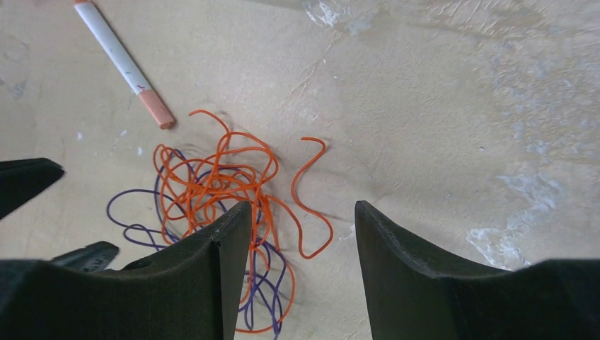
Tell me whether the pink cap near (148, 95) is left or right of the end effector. Left.
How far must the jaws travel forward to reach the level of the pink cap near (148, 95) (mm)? 112mm.
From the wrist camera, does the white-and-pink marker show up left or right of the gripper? Left.
